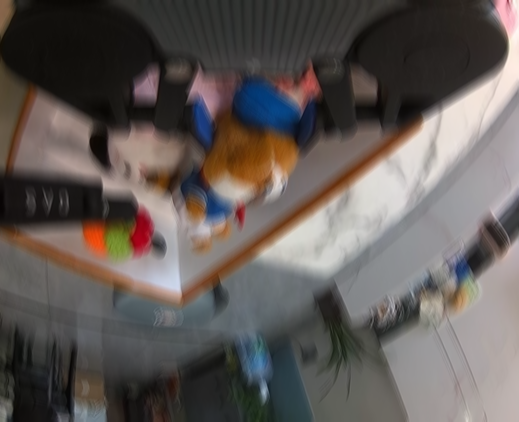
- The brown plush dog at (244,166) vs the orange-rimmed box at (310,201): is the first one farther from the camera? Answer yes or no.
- No.
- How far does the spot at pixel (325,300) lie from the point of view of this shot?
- 1.70 m.
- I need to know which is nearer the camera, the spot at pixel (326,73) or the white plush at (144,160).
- The spot at pixel (326,73).
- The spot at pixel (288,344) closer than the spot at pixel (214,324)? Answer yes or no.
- No.
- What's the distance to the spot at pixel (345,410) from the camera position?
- 1.46 m.
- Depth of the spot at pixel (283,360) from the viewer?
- 2.07 m.
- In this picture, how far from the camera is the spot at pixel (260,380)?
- 1.86 m.
